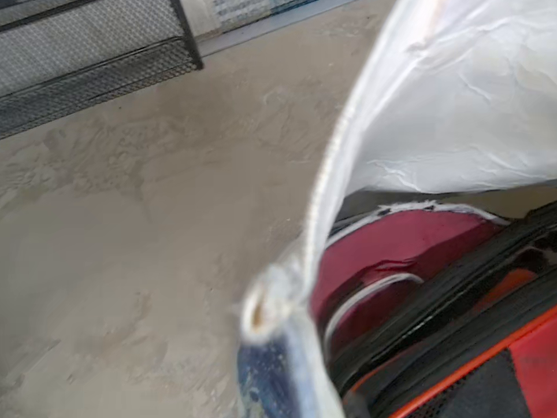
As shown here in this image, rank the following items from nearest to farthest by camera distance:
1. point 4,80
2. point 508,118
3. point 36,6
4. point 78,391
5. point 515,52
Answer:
point 515,52
point 508,118
point 78,391
point 36,6
point 4,80

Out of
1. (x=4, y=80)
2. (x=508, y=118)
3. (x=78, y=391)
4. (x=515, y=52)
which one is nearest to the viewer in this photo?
(x=515, y=52)

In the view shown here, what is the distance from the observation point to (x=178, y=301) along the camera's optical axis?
37.3 cm

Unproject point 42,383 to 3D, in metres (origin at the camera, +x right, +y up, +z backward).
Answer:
(-0.192, -0.136, -0.371)

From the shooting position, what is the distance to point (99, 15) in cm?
41.9

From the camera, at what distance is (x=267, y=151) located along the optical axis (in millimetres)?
408

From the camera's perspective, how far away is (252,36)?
463 millimetres

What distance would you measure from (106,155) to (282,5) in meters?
0.266

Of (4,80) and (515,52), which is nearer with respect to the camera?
(515,52)

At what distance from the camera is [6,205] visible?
43.6 cm

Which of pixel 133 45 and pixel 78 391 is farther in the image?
pixel 133 45

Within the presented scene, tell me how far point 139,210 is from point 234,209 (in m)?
0.094

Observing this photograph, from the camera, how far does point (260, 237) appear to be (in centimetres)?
37.8

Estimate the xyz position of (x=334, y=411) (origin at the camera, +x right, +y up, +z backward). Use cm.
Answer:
(1.2, -3.8, -7.8)

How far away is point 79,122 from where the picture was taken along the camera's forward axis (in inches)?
18.05

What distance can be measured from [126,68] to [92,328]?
0.259 m

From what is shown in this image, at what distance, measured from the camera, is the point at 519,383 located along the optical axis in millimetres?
162

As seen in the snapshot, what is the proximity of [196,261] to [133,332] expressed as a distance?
75 millimetres

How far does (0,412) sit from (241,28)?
418 mm

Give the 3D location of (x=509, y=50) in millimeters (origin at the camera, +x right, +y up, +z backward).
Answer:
(84, 55, -127)

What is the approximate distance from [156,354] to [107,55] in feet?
0.975

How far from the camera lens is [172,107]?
1.463 feet

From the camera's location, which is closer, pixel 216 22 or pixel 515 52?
pixel 515 52
